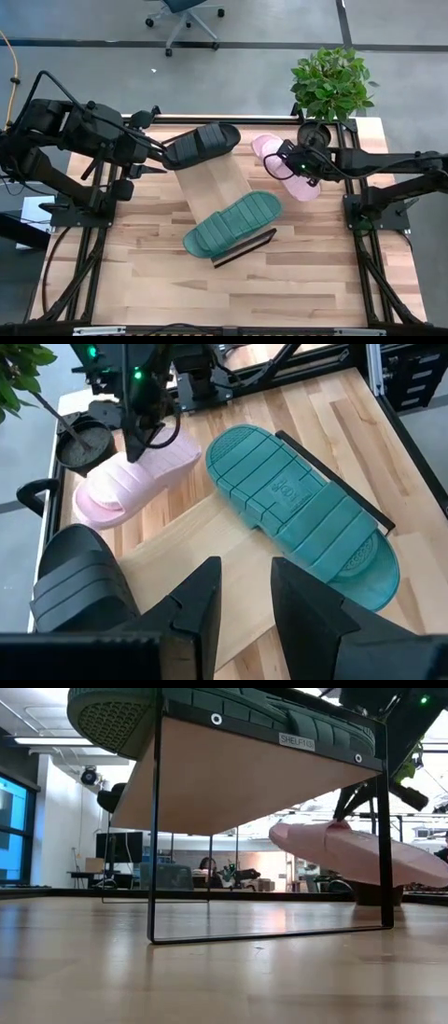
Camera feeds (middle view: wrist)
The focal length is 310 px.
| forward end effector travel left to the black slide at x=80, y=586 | 18.4 cm |
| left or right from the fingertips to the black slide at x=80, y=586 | left |
